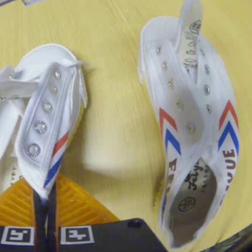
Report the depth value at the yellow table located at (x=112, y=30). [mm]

221 mm.

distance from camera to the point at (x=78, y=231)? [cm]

7.3 cm.

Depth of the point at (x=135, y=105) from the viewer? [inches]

8.5 in.

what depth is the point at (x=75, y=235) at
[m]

0.069 m.

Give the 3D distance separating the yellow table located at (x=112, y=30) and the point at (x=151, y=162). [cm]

18.9 cm.

